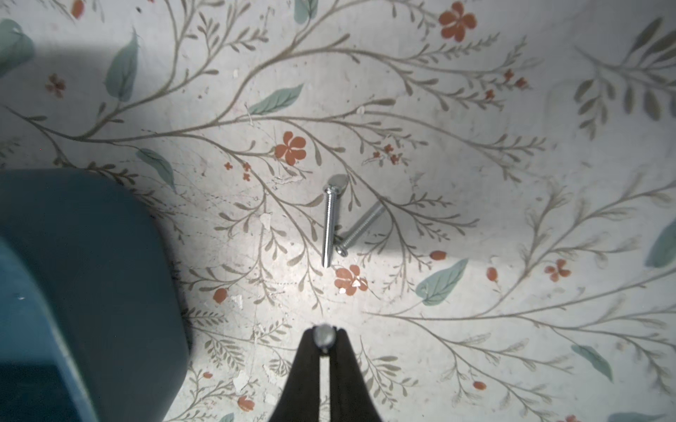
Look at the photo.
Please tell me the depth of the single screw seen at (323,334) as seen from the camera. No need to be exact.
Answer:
9 centimetres
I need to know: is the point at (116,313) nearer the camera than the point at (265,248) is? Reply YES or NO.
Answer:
YES
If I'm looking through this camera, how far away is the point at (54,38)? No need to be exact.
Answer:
12 centimetres
